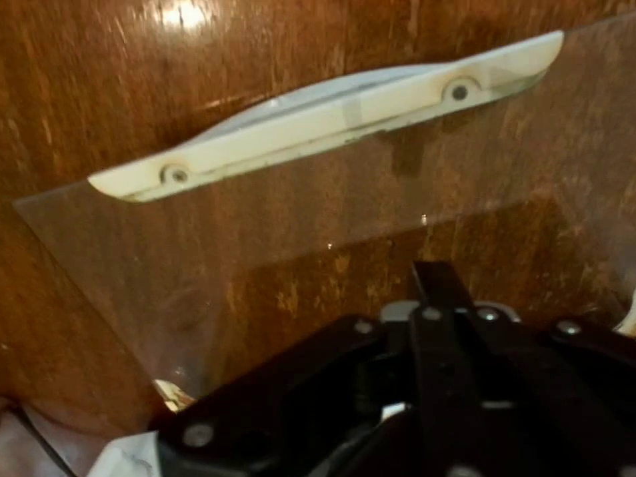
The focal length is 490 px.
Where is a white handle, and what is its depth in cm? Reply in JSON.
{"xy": [337, 126], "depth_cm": 19.2}
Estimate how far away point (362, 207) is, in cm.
24.9
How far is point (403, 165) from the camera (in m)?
0.237
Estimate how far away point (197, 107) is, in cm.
22.7
